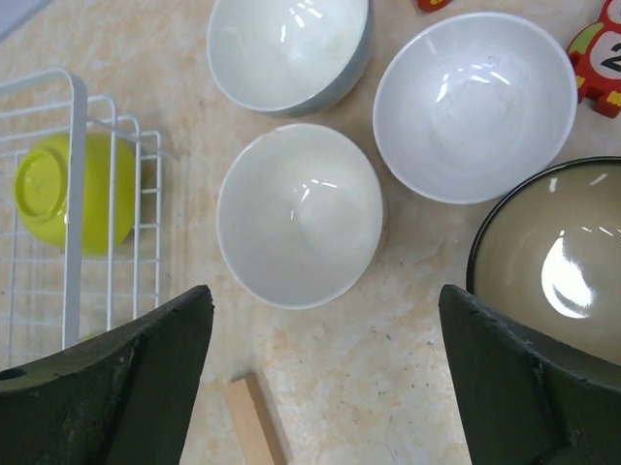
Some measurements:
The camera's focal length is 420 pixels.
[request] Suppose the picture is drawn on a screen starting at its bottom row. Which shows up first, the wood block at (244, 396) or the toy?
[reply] the wood block
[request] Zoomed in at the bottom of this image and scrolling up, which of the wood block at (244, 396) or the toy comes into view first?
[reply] the wood block
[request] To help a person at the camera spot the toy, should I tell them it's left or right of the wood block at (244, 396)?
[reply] right
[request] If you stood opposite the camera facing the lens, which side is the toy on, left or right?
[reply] left
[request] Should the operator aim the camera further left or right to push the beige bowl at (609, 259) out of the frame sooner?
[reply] left
